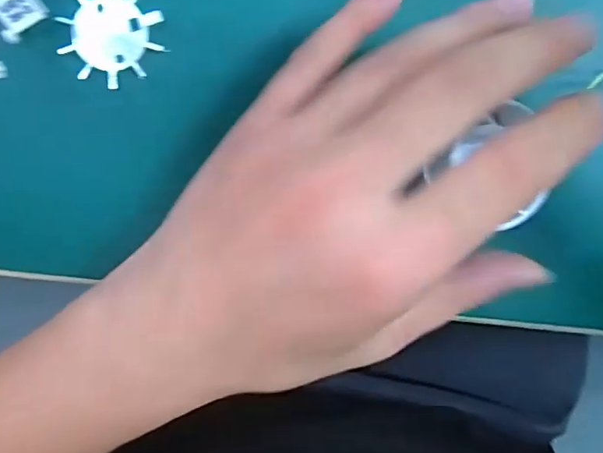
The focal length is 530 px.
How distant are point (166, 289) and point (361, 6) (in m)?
0.12

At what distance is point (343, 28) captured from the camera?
17.8cm

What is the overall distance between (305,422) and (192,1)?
229mm

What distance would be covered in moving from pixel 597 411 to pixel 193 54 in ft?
3.85

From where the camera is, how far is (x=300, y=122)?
0.546 feet

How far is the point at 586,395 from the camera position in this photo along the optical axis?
1.20m

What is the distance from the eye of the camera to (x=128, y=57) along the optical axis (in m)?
0.20

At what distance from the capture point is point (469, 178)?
15.2 centimetres

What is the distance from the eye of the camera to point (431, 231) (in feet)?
0.50

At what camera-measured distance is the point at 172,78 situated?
0.678ft

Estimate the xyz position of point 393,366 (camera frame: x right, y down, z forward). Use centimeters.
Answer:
(6.7, 10.4, 43.1)

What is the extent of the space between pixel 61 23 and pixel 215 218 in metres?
0.10

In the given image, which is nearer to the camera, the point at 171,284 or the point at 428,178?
the point at 428,178

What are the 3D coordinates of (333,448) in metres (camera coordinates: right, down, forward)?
(0.014, 0.117, 0.303)

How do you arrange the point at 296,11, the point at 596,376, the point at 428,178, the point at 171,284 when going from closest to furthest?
1. the point at 428,178
2. the point at 171,284
3. the point at 296,11
4. the point at 596,376

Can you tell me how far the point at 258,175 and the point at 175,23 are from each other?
0.281ft

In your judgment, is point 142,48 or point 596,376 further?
point 596,376

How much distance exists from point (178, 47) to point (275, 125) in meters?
0.07

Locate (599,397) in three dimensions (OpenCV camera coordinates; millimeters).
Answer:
(570, 325, 1186)

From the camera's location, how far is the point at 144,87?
0.665 feet

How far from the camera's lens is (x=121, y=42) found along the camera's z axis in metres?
0.20

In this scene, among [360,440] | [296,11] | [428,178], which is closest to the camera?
[428,178]

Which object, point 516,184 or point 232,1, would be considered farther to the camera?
point 232,1
